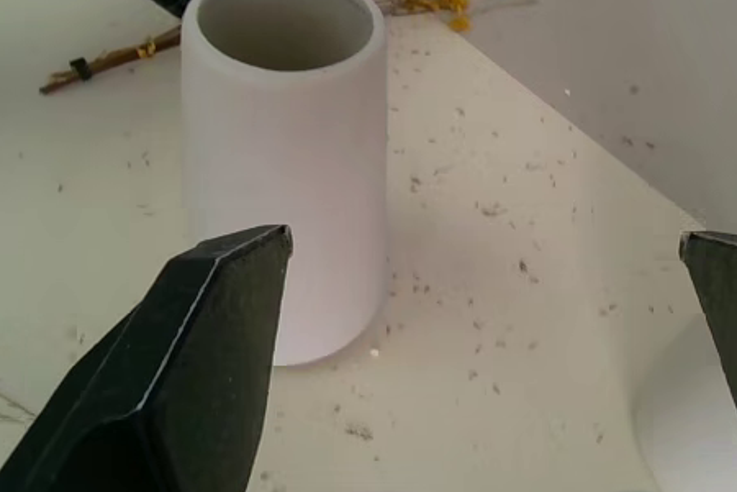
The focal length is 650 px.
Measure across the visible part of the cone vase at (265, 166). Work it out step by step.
True size ≈ 6.2 cm
Endpoints: (184, 166), (385, 166)
Apparent size = 385 - 184 = 201 px
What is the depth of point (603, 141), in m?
0.387
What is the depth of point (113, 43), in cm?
36.1
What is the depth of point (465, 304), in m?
0.294
